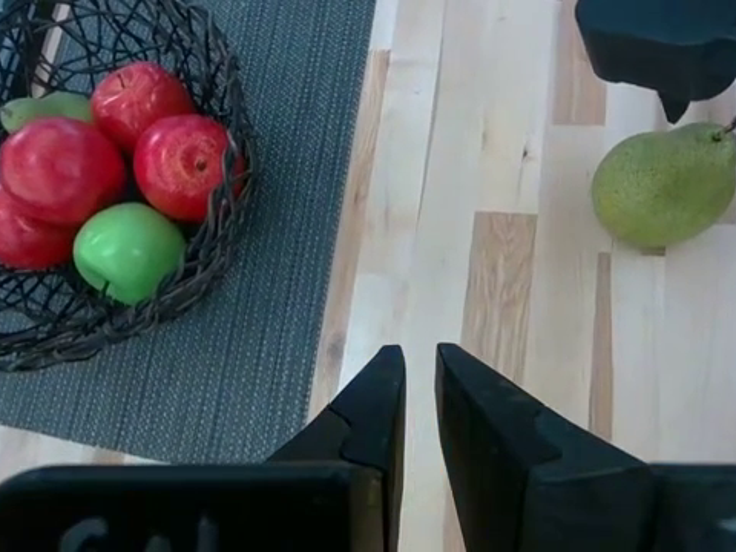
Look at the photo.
> Pixel (520, 89): more than 60 centimeters from the lens or not? True or false?
false
> quick check: pixel (391, 417) or pixel (295, 264) closer to cam?
pixel (391, 417)
> Distance from camera to pixel (167, 232): does it exceed 60 centimeters? True or false?
false
> What depth does the camera see pixel (305, 370) at?
approximately 39.0 centimeters
> What distance is pixel (563, 106) from the camera at?
approximately 38.8 centimeters
